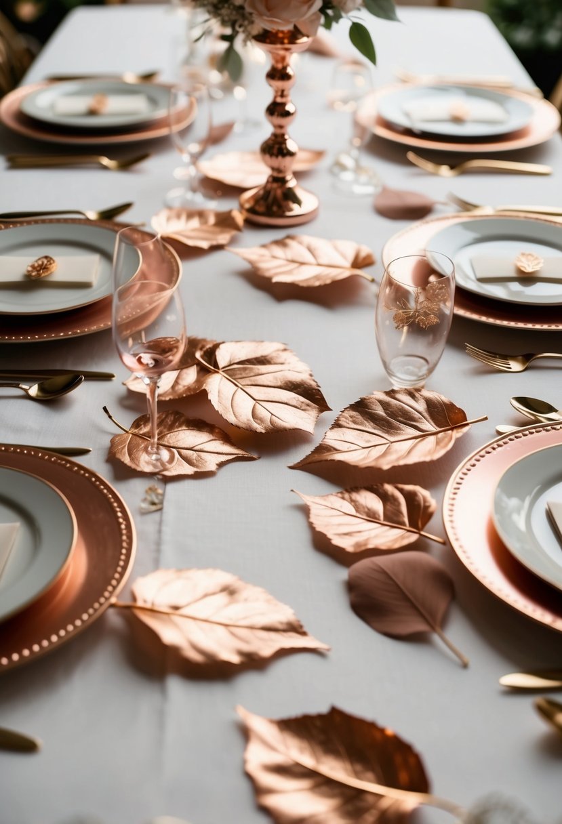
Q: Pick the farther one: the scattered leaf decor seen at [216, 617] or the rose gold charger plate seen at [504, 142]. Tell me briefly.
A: The rose gold charger plate lies farther out.
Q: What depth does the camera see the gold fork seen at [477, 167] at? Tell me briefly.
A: It's 5.9 feet away.
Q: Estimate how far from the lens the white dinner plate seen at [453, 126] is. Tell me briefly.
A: I'd estimate 6.1 feet.
